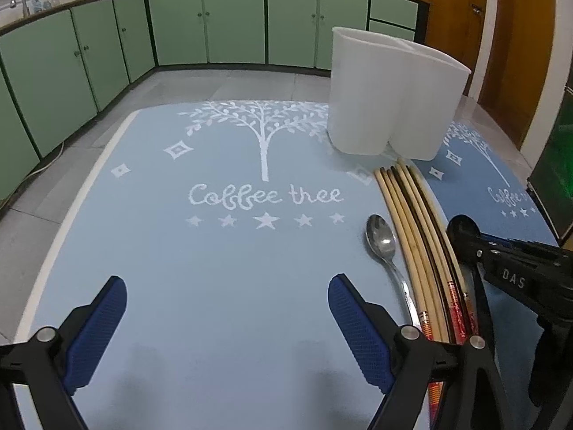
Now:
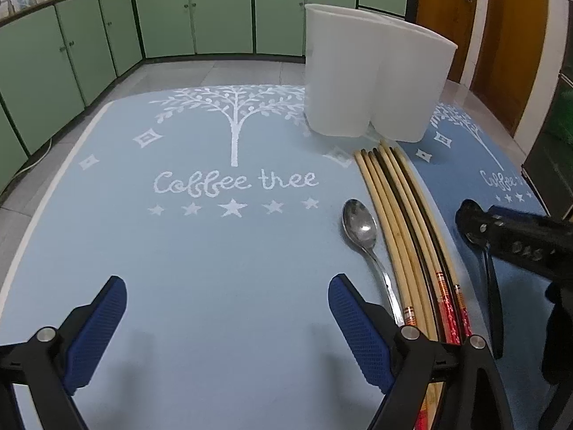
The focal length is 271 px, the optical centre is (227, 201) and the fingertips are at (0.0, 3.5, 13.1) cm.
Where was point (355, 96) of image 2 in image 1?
[377, 118]
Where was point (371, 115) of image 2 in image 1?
[390, 136]
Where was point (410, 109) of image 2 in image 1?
[426, 131]
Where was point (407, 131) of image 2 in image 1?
[422, 150]
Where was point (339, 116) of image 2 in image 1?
[363, 136]
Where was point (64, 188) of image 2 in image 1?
[96, 196]
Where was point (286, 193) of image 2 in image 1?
[314, 207]
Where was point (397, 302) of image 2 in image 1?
[414, 308]
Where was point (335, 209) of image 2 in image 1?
[359, 223]
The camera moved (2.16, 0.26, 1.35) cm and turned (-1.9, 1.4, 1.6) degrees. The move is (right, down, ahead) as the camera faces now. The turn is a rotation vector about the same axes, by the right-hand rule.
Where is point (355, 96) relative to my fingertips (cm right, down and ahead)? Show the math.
In image 1: (377, 118)
Lens distortion: too large to triangulate
Estimated depth ≈ 21.3 cm
Right of the camera ≈ 11.7 cm
Down from the camera ≈ -9.5 cm
From the fingertips = (right, down, depth) − fingertips = (11.7, -9.5, 21.3) − (0.0, 3.5, 13.1) = (11.7, -13.0, 8.2) cm
Between the fingers? no
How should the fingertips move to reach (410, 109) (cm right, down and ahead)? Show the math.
In image 1: (426, 131)
Lens distortion: too large to triangulate
Estimated depth ≈ 21.3 cm
Right of the camera ≈ 18.2 cm
Down from the camera ≈ -9.1 cm
From the fingertips = (right, down, depth) − fingertips = (18.2, -9.1, 21.3) − (0.0, 3.5, 13.1) = (18.2, -12.6, 8.2) cm
Between the fingers? no
